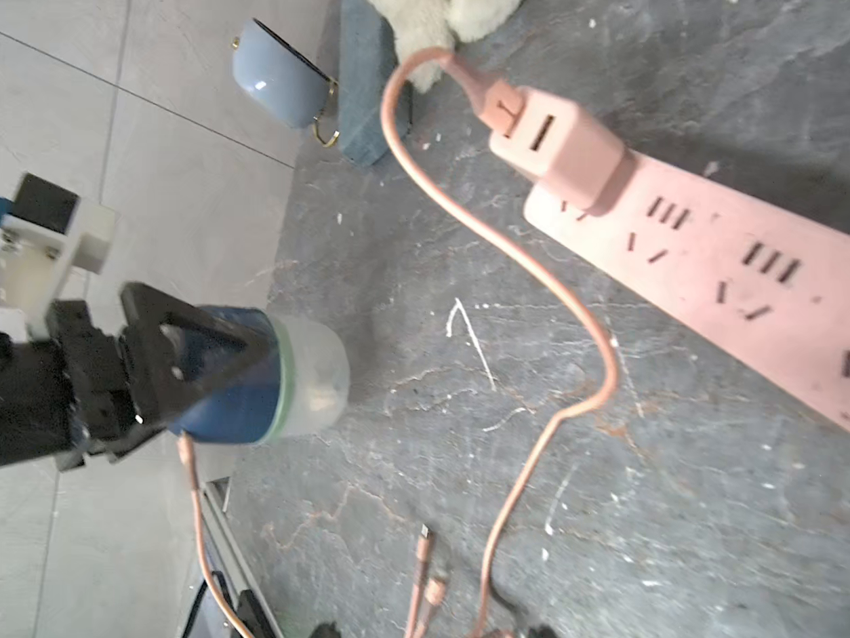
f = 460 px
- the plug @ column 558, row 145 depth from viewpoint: 0.166m
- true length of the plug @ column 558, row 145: 0.052m
